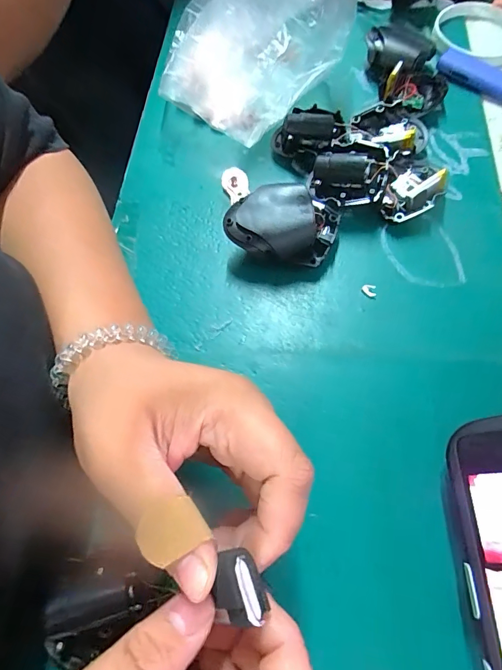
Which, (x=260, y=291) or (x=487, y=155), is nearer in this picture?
(x=260, y=291)

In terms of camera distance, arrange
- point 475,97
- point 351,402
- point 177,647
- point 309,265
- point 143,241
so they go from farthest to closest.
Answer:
point 475,97 > point 143,241 > point 309,265 > point 351,402 > point 177,647

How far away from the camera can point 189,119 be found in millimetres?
353

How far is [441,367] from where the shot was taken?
23.9 cm

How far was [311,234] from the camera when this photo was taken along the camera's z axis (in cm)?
26.1

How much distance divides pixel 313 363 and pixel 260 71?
22.3 cm

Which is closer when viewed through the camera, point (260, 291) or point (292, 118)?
point (260, 291)

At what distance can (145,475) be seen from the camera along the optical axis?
13.7 cm

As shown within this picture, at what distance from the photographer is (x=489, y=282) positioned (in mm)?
261

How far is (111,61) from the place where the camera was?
59.2 cm

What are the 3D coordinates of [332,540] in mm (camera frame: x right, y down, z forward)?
(50, 125, 232)

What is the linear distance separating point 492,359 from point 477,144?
19.0 centimetres

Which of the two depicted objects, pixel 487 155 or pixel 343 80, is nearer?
pixel 487 155

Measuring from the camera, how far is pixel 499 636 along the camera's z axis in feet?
0.53

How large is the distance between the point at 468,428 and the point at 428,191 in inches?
6.64

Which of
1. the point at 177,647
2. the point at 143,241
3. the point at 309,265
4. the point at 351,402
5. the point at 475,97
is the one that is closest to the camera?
the point at 177,647

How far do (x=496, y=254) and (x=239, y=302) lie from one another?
186 mm

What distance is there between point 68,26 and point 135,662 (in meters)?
0.74

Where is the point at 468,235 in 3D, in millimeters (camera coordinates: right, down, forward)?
(158, -72, 278)

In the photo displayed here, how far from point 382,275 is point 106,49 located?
569 mm

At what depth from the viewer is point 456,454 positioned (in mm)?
195

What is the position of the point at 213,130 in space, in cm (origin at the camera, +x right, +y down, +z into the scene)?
(-3.2, -17.8, 34.4)

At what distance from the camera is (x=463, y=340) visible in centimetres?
24.5
